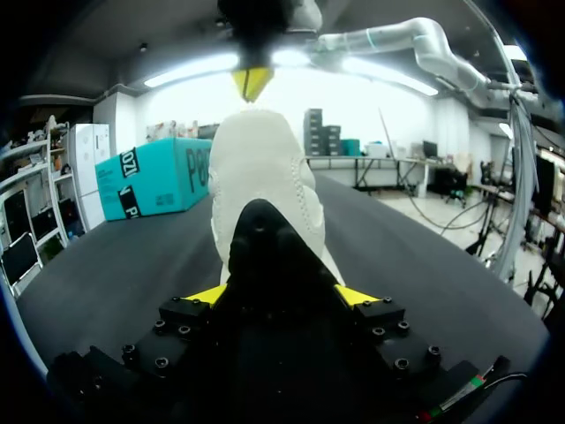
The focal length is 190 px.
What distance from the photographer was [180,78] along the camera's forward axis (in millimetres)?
2262

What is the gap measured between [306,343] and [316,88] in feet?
11.270

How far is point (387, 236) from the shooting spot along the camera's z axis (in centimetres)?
20.1

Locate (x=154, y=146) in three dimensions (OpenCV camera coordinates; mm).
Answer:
(-264, -144, 295)

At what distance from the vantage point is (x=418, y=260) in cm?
14.7

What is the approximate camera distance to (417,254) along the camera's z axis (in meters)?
0.156

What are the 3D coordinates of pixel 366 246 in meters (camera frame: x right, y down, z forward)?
(0.091, 0.032, 0.186)

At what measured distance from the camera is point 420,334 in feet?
0.241

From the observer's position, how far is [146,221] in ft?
1.041

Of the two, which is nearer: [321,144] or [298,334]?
[298,334]

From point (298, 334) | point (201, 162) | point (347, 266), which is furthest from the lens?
point (201, 162)

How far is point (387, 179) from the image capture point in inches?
132.15

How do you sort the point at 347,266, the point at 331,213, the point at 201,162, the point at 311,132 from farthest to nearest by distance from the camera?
the point at 311,132
the point at 201,162
the point at 331,213
the point at 347,266

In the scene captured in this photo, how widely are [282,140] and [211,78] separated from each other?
11.746 ft

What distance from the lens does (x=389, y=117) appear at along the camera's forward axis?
2.846 m

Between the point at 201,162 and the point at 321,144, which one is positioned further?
the point at 321,144

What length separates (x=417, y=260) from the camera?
147 mm

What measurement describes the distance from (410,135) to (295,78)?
261.5 centimetres

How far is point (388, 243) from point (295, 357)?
16.1 cm

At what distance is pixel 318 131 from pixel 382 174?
1.716 meters

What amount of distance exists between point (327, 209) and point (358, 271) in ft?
0.555

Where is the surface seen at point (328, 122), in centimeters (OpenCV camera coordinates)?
(77.4, -159.1, 280.1)

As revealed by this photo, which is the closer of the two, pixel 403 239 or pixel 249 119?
pixel 249 119
